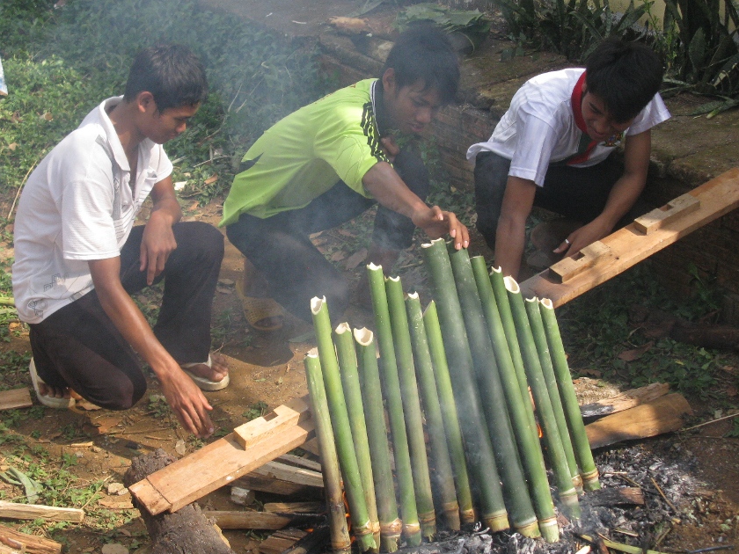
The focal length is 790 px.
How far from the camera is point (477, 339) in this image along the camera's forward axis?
110 inches

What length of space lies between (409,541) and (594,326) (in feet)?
6.01

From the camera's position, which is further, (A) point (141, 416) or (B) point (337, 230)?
(B) point (337, 230)

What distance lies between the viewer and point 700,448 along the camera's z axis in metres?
3.23

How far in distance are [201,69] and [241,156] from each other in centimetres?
305

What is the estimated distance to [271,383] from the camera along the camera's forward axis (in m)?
4.09

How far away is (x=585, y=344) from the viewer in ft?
13.3

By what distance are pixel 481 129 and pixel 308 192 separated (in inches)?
59.5

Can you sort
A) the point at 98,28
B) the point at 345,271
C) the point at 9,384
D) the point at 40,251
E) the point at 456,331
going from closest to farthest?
1. the point at 456,331
2. the point at 40,251
3. the point at 9,384
4. the point at 345,271
5. the point at 98,28

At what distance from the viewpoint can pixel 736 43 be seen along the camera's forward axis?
179 inches

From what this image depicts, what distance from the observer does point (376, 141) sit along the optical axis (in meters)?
3.55

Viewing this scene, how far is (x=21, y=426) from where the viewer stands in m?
3.70

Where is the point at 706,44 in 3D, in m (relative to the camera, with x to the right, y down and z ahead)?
(2.01, -1.38, 4.63)

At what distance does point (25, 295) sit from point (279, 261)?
1.24m

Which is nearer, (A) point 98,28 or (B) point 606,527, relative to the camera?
(B) point 606,527

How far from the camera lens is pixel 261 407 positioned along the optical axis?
12.8 feet

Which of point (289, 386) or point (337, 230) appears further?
point (337, 230)

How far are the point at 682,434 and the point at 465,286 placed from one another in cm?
125

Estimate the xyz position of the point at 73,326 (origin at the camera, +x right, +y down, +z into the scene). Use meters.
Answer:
(-1.27, 0.21, 3.40)

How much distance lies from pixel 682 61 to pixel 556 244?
1.46m

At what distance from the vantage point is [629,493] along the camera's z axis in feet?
9.72

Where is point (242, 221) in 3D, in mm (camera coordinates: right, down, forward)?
(-671, -295, 4158)

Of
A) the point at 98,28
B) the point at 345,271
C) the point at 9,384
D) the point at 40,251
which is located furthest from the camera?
the point at 98,28
